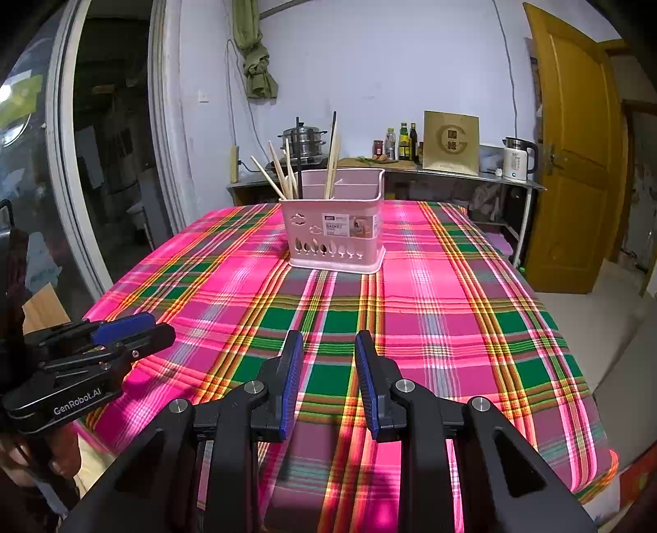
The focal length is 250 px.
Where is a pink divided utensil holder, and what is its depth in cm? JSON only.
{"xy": [336, 234], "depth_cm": 35.4}
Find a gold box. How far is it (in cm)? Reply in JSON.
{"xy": [450, 135], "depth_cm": 98.1}
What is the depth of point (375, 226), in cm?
33.7
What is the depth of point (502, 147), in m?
1.057
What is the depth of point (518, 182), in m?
0.947
